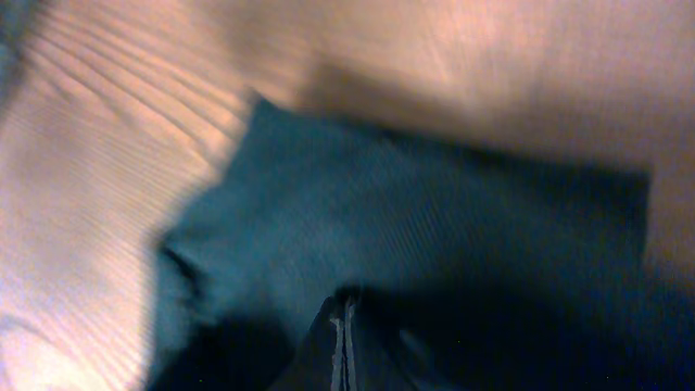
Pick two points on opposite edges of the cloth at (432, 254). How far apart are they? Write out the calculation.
Real size ~ 25.0 cm
Edge pixels: (162, 240), (639, 265)
Size in the image = sqrt((639 - 162)**2 + (265 - 240)**2) = 478 px
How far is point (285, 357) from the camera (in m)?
0.190
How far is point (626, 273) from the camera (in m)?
0.131
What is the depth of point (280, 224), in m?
0.192
